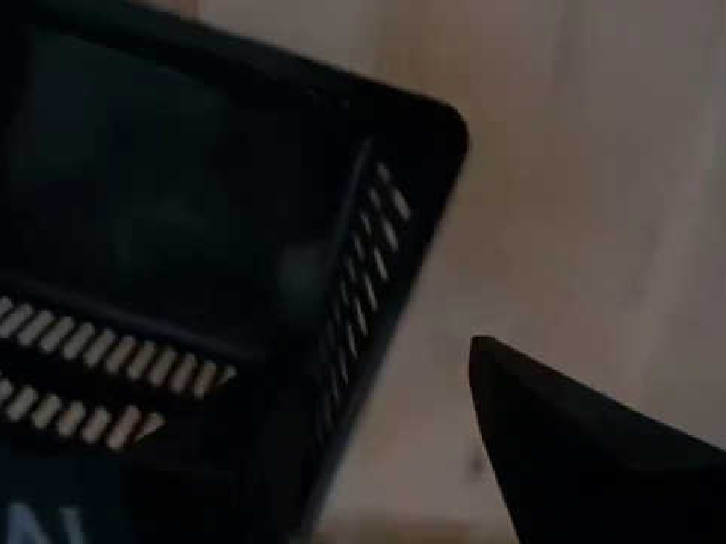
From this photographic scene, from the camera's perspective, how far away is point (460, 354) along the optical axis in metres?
0.16

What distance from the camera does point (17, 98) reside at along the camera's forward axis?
13.8 cm

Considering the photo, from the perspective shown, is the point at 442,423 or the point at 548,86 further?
the point at 442,423

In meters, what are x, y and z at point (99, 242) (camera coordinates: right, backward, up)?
(-0.084, -0.153, 0.009)

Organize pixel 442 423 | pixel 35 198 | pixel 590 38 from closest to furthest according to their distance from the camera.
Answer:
pixel 590 38 → pixel 35 198 → pixel 442 423

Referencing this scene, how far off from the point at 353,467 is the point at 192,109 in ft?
0.44

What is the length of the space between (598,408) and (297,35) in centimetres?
11.2

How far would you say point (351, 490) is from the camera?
0.613 ft

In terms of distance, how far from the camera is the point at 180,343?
161 millimetres

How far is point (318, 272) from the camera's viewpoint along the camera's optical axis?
0.15 meters

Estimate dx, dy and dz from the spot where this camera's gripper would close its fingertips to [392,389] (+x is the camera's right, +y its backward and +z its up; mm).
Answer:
(2, -59, -20)

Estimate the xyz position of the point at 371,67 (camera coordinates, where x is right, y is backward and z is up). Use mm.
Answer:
(2, -131, 55)

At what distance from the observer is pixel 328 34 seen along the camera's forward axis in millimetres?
128

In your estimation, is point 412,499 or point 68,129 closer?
point 68,129

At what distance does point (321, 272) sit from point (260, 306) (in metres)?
0.02

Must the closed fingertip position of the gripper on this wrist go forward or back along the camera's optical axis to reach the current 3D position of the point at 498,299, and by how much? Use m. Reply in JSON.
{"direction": "forward", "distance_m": 0.046}

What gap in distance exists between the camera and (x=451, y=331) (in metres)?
0.16

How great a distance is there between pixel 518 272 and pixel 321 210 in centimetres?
6.3

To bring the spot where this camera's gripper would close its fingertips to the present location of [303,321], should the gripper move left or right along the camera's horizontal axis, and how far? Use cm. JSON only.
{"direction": "left", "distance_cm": 2.7}

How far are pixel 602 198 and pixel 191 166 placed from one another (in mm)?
121

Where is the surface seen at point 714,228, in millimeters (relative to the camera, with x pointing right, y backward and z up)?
(104, -146, 13)

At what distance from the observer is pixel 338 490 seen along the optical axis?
187mm

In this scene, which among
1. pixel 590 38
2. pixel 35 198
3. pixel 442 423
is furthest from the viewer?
pixel 442 423

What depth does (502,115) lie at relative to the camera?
13.4 centimetres

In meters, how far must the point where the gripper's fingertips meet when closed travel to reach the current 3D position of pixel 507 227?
0.06

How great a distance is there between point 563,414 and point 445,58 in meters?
0.10

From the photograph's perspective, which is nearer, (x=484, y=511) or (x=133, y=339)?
(x=133, y=339)
